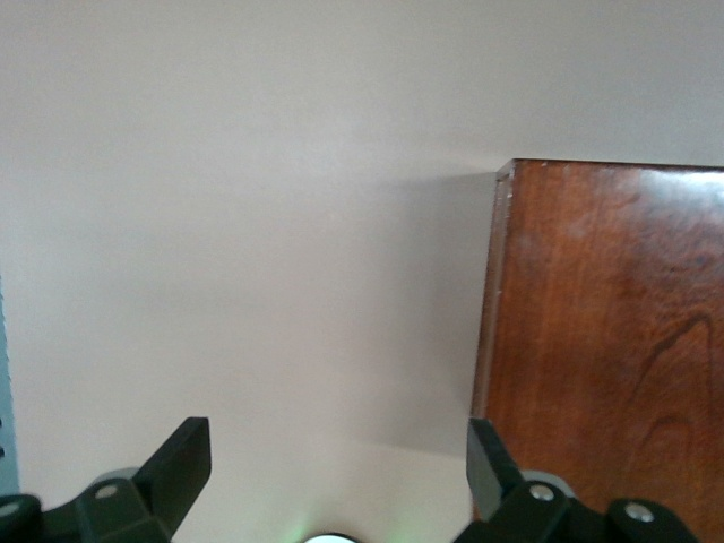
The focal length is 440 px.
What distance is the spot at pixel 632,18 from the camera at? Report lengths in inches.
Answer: 19.6 inches
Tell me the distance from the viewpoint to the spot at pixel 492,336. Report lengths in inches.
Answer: 15.4 inches
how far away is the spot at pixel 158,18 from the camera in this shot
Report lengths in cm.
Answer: 62.7 centimetres
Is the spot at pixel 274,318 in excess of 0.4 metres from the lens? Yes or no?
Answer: yes
